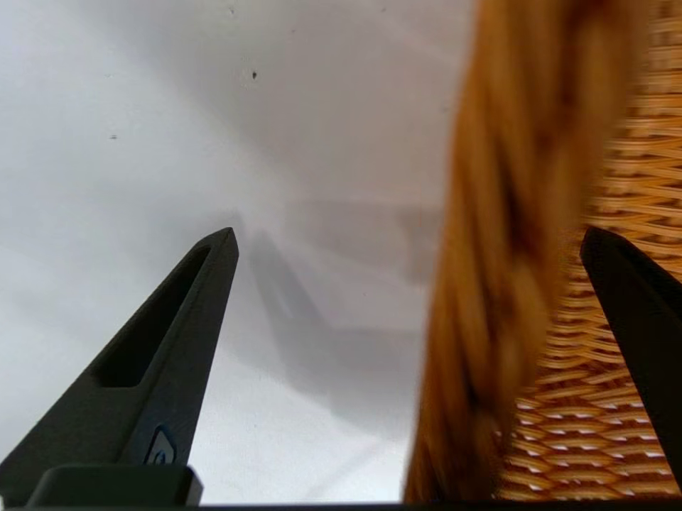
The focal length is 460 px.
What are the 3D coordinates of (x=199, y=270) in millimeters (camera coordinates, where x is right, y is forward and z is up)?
(-31, 106, -3)

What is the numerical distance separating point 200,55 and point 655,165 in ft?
0.433

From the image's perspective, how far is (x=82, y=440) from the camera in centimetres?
6.7

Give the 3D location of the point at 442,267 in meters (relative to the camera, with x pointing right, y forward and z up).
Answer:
(0.034, 0.151, -0.004)

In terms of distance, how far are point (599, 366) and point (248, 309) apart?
0.135 metres

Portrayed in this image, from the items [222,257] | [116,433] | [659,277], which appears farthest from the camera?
[222,257]

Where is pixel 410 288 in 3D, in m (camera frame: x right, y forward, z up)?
(0.024, 0.157, -0.011)

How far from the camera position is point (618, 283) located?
99 millimetres

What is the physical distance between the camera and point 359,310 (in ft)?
0.528

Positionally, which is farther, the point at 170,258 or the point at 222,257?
the point at 170,258

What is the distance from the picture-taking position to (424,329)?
16.6 centimetres

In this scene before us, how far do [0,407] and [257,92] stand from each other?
6.04 inches

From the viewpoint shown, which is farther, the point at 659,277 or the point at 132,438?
the point at 659,277

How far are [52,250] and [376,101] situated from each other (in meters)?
0.106

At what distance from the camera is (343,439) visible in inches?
7.75

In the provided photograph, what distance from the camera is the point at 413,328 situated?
165mm

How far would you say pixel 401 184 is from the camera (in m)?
0.137

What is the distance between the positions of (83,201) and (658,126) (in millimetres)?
167

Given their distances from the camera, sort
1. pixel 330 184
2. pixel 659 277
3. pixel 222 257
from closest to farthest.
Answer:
pixel 659 277, pixel 222 257, pixel 330 184

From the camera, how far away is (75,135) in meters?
0.128

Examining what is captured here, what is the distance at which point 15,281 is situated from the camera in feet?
0.494

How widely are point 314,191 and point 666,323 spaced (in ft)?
0.311
